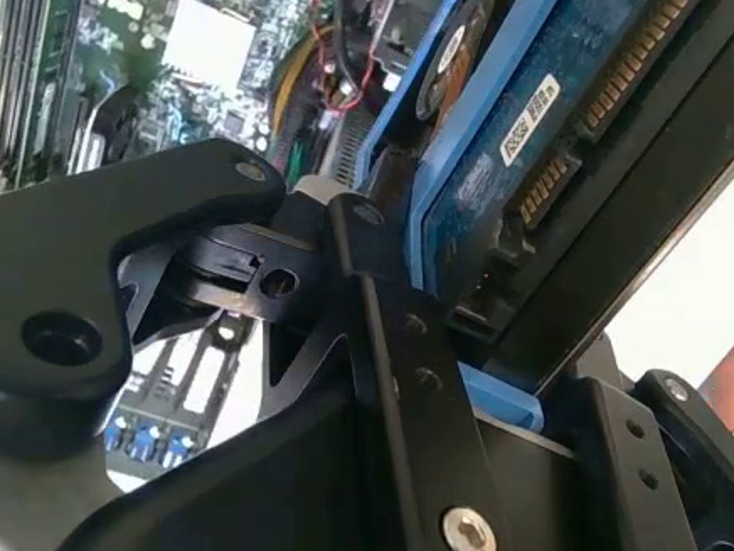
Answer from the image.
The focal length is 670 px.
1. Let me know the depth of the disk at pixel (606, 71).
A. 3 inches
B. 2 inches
A
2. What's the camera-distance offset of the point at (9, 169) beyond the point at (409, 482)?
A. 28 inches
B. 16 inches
B
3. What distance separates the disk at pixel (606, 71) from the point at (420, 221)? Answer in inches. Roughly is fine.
2 inches
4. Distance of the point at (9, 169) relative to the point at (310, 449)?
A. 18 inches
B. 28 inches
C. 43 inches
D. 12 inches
A
